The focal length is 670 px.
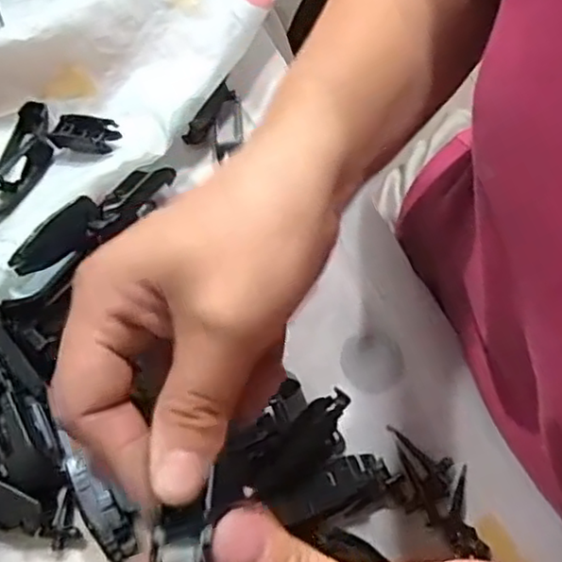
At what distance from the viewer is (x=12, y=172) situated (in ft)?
1.228

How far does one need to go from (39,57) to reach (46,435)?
0.695 ft

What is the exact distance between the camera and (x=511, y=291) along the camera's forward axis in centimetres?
24.3

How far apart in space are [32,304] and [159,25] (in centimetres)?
17.6

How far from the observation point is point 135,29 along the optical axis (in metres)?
0.378

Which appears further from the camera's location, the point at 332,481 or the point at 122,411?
the point at 332,481

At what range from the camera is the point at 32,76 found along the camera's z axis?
1.250 ft

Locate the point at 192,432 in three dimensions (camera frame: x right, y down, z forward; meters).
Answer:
(-0.025, 0.041, 0.191)

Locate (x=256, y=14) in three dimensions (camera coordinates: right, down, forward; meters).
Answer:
(-0.014, -0.156, 0.373)

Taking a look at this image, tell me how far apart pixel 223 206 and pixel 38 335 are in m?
0.163

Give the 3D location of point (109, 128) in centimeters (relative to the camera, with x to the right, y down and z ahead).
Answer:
(-9.6, -8.6, 36.4)

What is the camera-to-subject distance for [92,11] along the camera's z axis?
1.222 ft

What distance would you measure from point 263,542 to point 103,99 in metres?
0.287

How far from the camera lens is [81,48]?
37.8cm

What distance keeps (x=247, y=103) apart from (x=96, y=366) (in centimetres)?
24.7

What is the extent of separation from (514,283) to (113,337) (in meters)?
0.139

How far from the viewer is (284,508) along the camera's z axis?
0.301 m

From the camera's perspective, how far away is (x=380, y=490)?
31.6cm

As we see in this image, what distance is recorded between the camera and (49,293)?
0.325 m
